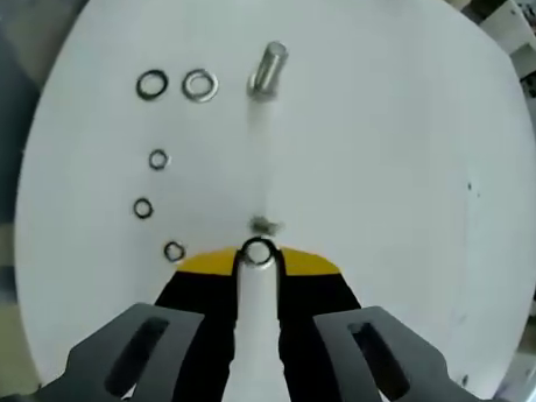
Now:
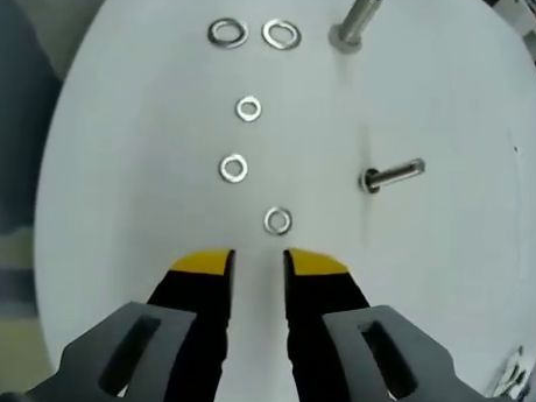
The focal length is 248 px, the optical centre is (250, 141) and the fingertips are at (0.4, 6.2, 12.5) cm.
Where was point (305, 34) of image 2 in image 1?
[224, 83]
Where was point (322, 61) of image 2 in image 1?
[236, 111]
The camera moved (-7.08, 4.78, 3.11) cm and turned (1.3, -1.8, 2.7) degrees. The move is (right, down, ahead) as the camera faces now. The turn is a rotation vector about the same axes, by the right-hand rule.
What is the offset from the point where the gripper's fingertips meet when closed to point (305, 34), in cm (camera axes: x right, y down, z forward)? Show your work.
In image 1: (224, 83)
Lens distortion: too large to triangulate
Estimated depth ≈ 20.9 cm
Right of the camera ≈ 5.1 cm
Down from the camera ≈ -9.8 cm
Offset = (right, down, depth) - fingertips = (5.1, -9.8, 20.9) - (0.4, 6.2, 12.5) = (4.7, -16.0, 8.4) cm
Is that point where the fingertips would close? no
